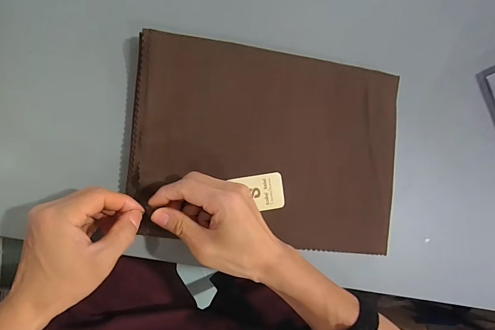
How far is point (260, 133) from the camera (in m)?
0.337
